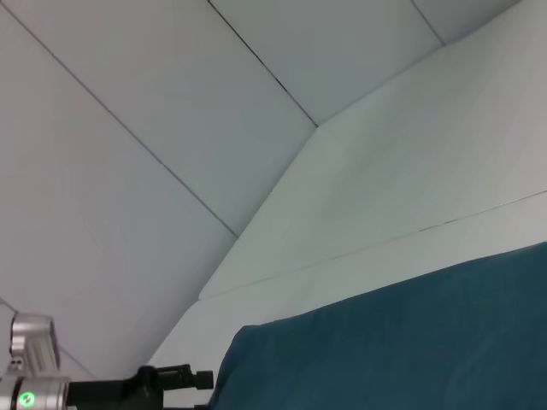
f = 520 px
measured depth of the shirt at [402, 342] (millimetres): 436
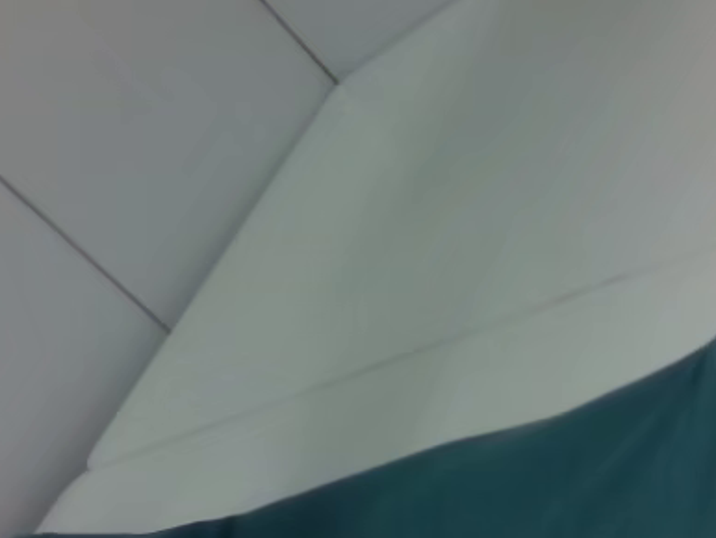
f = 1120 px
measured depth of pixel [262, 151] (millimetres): 1245
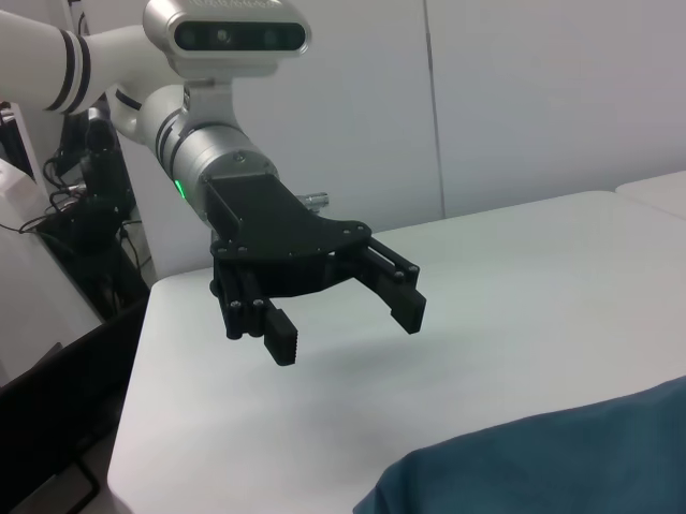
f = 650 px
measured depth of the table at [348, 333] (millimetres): 608
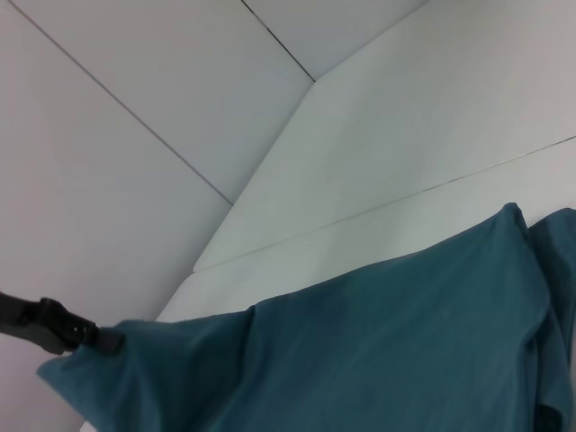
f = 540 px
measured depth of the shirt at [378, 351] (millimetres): 426
